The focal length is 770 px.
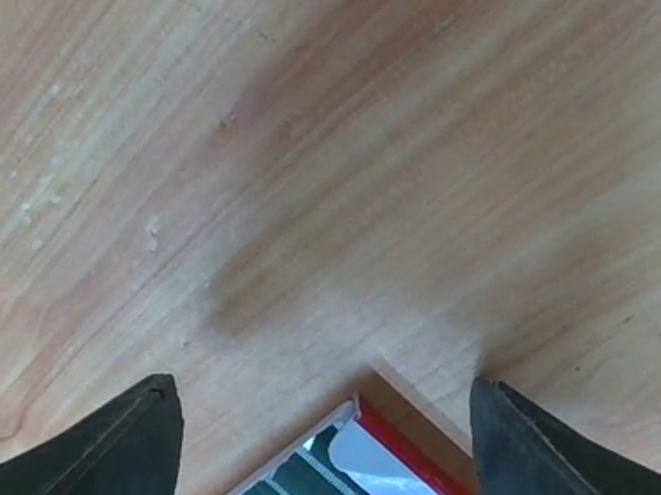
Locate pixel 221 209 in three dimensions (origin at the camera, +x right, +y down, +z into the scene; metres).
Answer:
(-0.020, -0.007, 0.144)

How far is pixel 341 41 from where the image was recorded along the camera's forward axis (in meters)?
0.125

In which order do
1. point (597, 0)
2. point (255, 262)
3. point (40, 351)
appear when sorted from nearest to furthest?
point (597, 0), point (255, 262), point (40, 351)

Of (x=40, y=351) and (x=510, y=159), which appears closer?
(x=510, y=159)

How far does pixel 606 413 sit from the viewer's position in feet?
0.468

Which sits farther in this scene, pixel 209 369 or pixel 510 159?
pixel 209 369

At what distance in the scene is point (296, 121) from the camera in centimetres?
13.3

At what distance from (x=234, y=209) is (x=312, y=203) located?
0.015m

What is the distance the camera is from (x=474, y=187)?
0.130m

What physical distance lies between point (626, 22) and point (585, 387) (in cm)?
6.6

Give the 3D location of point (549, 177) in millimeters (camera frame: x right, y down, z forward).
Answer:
(36, -11, 126)

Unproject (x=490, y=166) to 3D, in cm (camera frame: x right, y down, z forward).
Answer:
(2.7, -1.3, 12.8)

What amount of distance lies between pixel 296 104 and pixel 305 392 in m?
0.061

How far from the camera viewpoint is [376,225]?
0.452 feet

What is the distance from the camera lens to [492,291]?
0.452 ft

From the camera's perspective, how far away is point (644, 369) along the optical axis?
13.7cm

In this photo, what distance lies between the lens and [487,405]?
13.8 centimetres

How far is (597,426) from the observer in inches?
5.69

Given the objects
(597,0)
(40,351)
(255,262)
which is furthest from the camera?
(40,351)

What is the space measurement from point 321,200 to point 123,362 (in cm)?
6.3

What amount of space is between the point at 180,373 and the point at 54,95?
0.062m

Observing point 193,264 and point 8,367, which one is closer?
point 193,264
